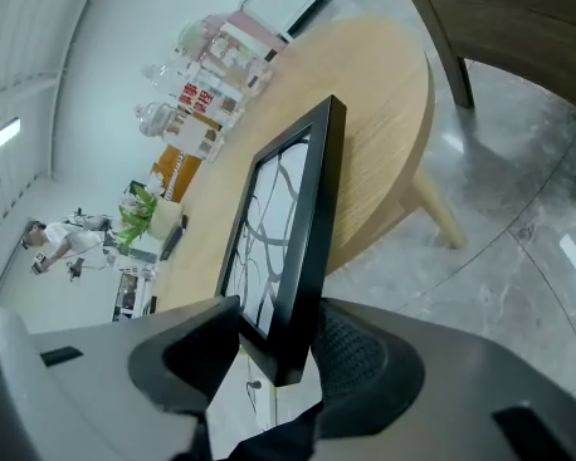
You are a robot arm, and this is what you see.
<question>Tell me the depth offset from point (x=371, y=207) to point (x=157, y=231).</question>
<answer>37.4 cm</answer>
<question>How far is point (x=130, y=133) from point (x=157, y=231)?</question>
<answer>313.1 cm</answer>
<question>What's the distance from my viewpoint to point (x=438, y=219)?</question>
<answer>25.7 cm</answer>
<question>How far back from the lens is point (x=258, y=322)?</question>
<answer>9.1 cm</answer>
<question>Check whether the distance from the camera to point (x=384, y=131) exceeds 5.1 cm.</question>
<answer>yes</answer>
<question>I'd like the distance from the camera to point (x=164, y=161).</question>
<answer>259.5 cm</answer>
<question>What depth does the camera see point (x=130, y=133) at?</question>
<answer>219.8 cm</answer>
<question>Give an estimate of the distance between point (x=438, y=219) and point (x=371, y=207).</question>
<answer>25.3 cm</answer>
